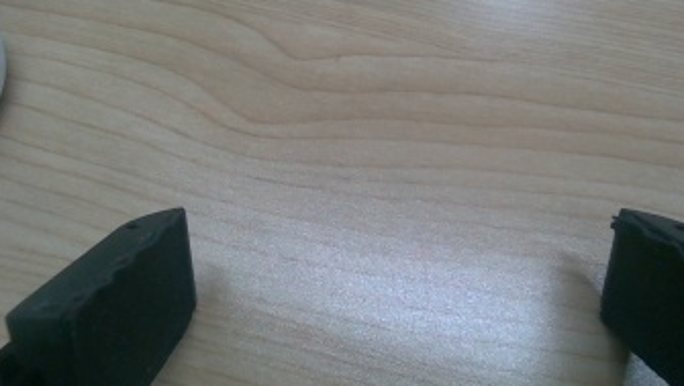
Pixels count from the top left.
> How much distance separates the camera from the spot at 137,21?
a) 38 centimetres
b) 9 centimetres
c) 23 centimetres
d) 14 centimetres
d
> What's the camera depth reading for the spot at 148,364?
a) 7 centimetres
b) 29 centimetres
c) 14 centimetres
d) 59 centimetres
a
> please estimate depth for the spot at 186,293
a) 8 centimetres
b) 19 centimetres
a
> distance from camera to the spot at 362,109?
a) 12 centimetres
b) 6 centimetres
a
> Could you estimate how far the spot at 493,297 is from the camera?
a) 17 centimetres
b) 10 centimetres
b
> Tell me how far into the scene the spot at 576,384 sits, measured from the camera.
a) 19 centimetres
b) 43 centimetres
c) 9 centimetres
c
> camera to the spot at 31,260 distance pls
a) 11 centimetres
b) 7 centimetres
a
